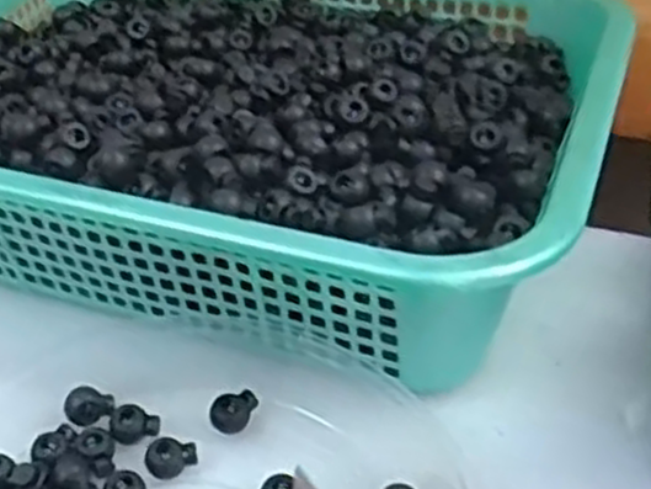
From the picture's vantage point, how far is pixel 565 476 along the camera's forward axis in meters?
0.42

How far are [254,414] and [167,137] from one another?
143 millimetres

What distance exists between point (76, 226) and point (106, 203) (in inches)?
1.05

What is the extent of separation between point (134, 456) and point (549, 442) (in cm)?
18.0

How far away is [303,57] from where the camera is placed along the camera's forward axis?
1.818 ft

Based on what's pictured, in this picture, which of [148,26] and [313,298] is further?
[148,26]

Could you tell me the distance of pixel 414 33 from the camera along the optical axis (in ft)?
1.90

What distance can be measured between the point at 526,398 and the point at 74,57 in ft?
1.07

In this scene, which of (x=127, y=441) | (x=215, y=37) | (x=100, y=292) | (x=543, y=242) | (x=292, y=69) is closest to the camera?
(x=543, y=242)

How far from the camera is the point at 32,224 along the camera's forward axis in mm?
453

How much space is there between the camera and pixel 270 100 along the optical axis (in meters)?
0.50

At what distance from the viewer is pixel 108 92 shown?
506mm

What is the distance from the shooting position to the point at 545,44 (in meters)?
0.58

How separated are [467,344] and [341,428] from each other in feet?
0.22

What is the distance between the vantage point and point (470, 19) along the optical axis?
0.60 meters

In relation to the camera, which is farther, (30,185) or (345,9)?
(345,9)

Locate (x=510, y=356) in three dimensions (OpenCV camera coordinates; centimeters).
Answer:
(8.6, 5.2, 47.0)

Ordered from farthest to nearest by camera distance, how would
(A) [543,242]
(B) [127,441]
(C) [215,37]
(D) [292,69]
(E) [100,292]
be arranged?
(C) [215,37], (D) [292,69], (E) [100,292], (B) [127,441], (A) [543,242]

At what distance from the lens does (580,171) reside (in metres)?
0.42

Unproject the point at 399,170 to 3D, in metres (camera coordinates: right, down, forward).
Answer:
(0.034, -0.035, 0.456)

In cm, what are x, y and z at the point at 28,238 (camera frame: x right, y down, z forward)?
(-14.4, -0.3, 46.1)

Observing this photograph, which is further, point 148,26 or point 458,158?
point 148,26

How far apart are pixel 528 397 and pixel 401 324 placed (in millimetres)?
84
